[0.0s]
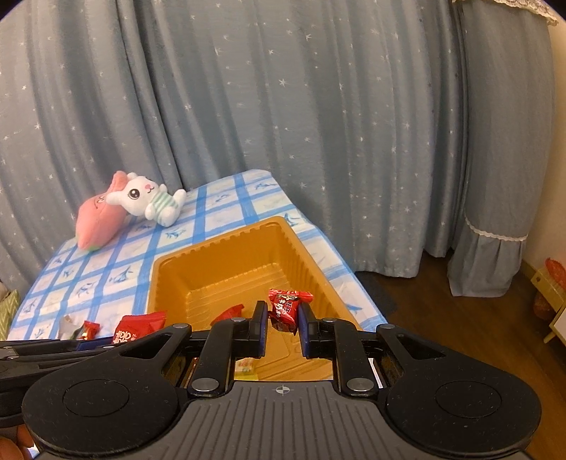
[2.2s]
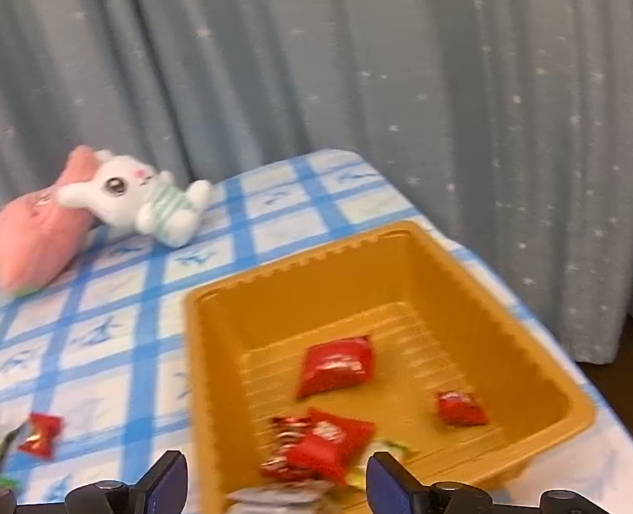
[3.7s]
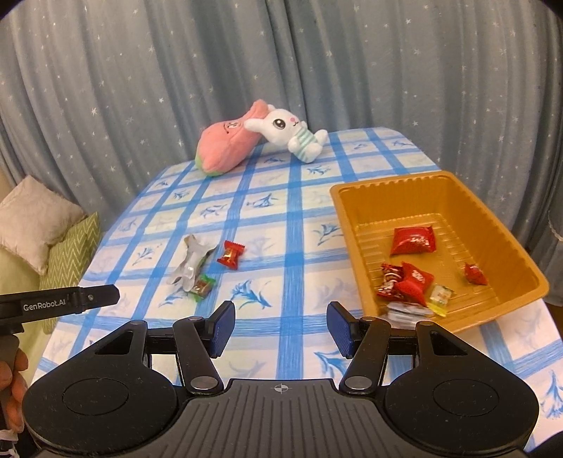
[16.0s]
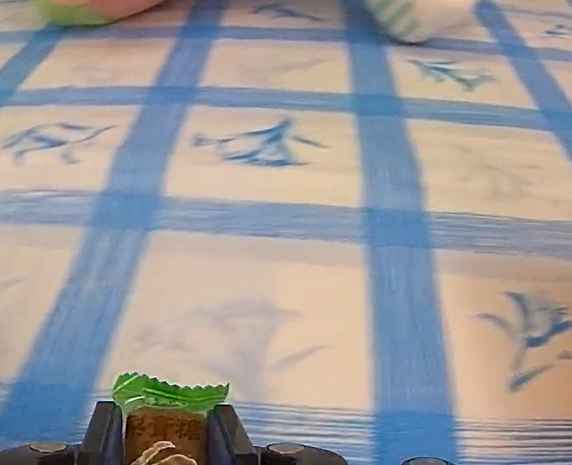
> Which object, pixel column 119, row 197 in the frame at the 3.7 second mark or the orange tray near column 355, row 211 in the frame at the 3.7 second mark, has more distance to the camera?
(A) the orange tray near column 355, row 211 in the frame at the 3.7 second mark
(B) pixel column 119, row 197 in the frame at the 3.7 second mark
(B)
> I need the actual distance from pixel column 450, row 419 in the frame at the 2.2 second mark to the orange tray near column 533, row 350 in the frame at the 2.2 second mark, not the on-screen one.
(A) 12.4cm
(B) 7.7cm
(B)
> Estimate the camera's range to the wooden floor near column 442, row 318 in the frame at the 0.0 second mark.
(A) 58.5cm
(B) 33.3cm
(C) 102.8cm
(C)
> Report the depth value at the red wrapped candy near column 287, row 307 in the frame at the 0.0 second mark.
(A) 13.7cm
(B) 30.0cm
(A)
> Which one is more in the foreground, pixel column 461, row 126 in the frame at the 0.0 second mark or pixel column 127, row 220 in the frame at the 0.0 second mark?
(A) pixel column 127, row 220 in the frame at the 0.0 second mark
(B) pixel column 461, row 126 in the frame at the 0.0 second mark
(A)
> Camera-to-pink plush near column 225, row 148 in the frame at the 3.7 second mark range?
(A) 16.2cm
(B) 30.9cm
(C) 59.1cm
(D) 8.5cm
(C)
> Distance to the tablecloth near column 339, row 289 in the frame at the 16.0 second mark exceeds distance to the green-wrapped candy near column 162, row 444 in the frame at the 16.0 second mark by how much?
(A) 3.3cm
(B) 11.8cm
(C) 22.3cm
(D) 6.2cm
(B)
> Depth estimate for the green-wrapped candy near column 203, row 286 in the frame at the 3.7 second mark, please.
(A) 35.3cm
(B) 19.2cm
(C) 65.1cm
(A)
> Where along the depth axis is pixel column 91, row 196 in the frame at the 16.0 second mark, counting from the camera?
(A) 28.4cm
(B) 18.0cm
(A)
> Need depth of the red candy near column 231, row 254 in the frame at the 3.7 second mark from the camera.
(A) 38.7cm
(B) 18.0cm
(A)
